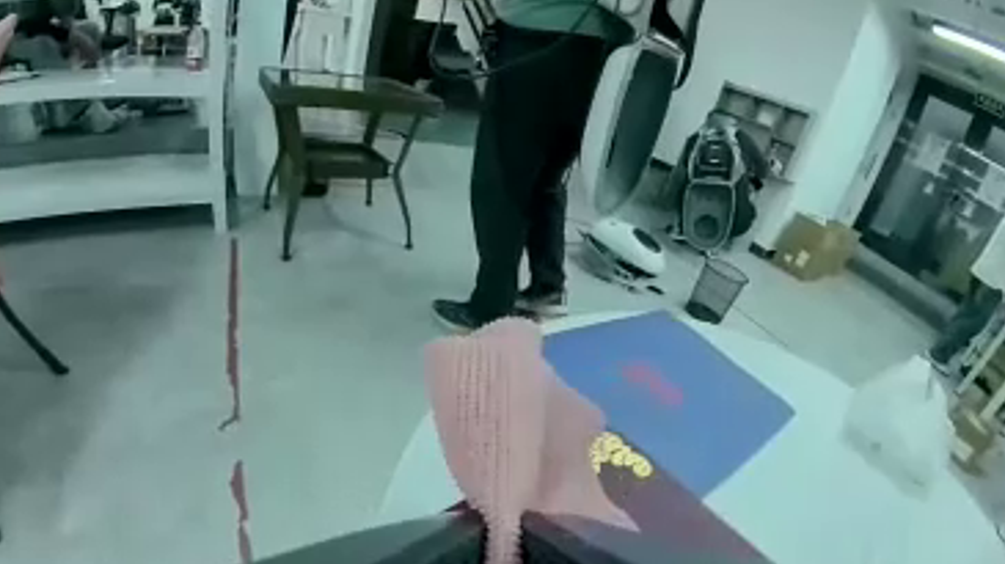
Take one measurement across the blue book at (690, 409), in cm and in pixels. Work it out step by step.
Actual span ~ 14.7 cm
Opposite edges: (587, 328), (750, 456)
Span in the image = sqrt((750 - 587)**2 + (456 - 328)**2) = 207 px
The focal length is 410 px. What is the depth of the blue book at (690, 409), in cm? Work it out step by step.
Depth = focal length * actual span / span in the image = 410 * 14.7 / 207 = 29.1 cm
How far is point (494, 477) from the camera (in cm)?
10.5
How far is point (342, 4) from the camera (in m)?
3.33
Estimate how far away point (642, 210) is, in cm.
309.7
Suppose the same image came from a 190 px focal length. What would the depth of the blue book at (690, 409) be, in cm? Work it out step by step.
Depth = focal length * actual span / span in the image = 190 * 14.7 / 207 = 13.5 cm
